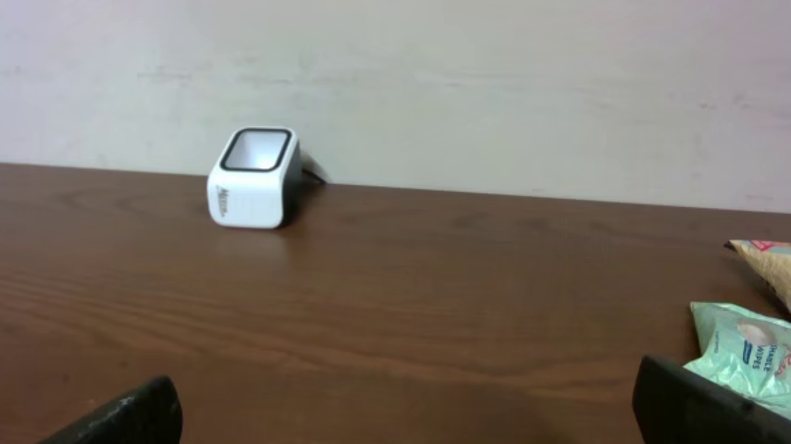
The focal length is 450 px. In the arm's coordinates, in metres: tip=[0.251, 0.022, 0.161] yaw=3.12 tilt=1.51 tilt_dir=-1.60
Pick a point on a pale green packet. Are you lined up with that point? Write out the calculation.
Pale green packet: pixel (754, 347)
Spot straight below the gripper: below the picture
Error right in the picture ≈ 0.236 m
Error up in the picture ≈ 0.157 m
Picture right, in the arm's axes = (cos(yaw), sin(yaw)) = (cos(3.12), sin(3.12)) = (-1.000, 0.022)
Picture up, in the arm's axes = (-sin(yaw), cos(yaw)) = (-0.022, -1.000)
Move = error right * picture right + error up * picture up = 0.236 * (-1.000, 0.022) + 0.157 * (-0.022, -1.000) = (-0.239, -0.152) m
New position = tip + move = (0.251, 0.022) + (-0.239, -0.152) = (0.012, -0.130) m
Length of the move = sqrt((-0.239)^2 + (-0.152)^2) = 0.283 m
Lined up (within 0.02 m)? 0.283 >= 0.02, so no
